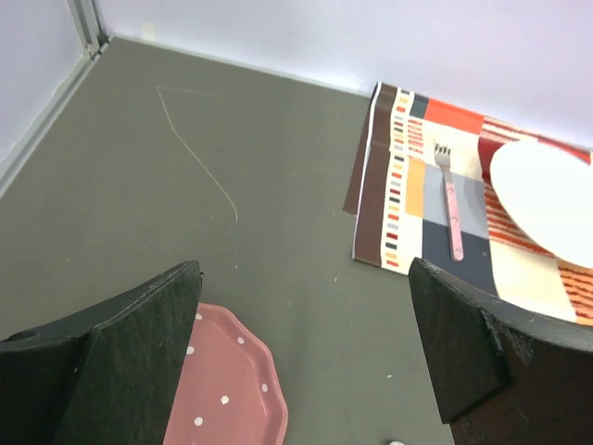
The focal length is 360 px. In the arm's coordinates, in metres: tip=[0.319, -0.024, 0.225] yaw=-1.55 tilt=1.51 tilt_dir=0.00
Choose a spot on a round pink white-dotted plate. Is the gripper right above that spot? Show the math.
Round pink white-dotted plate: pixel (229, 400)
Where the gripper would land: (255, 381)
Error right in the picture ≈ -0.019 m
Error up in the picture ≈ -0.016 m
Picture right, in the arm's axes = (cos(yaw), sin(yaw)) = (cos(-1.55), sin(-1.55)) = (0.021, -1.000)
Picture up, in the arm's axes = (-sin(yaw), cos(yaw)) = (1.000, 0.021)
Move = error right · picture right + error up · picture up = -0.019 · (0.021, -1.000) + (-0.016) · (1.000, 0.021) = (-0.016, 0.019) m
Goal = tip + move = (0.319, -0.024) + (-0.016, 0.019) = (0.303, -0.005) m
Distance to move = √((-0.016)² + 0.019²) = 0.025 m
Lined up (within 0.02 m)? 0.025 ≥ 0.02, so no
